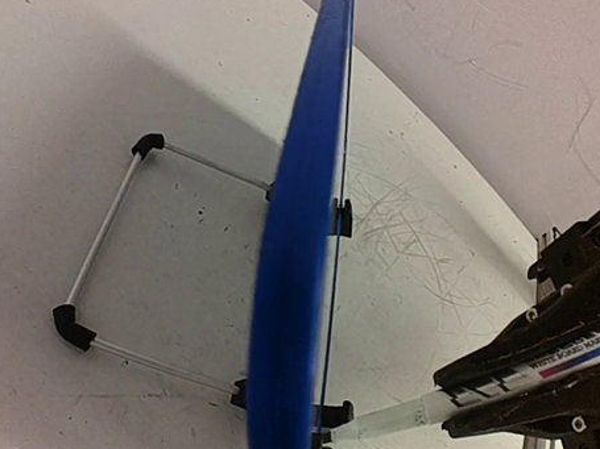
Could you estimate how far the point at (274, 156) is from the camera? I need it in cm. About 38 cm
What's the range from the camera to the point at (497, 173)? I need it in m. About 0.69 m
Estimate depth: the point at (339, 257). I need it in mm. About 354 mm
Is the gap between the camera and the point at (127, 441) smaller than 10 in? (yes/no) Yes
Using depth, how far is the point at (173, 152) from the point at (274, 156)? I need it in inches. About 4 in
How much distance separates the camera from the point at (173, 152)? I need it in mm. About 314 mm
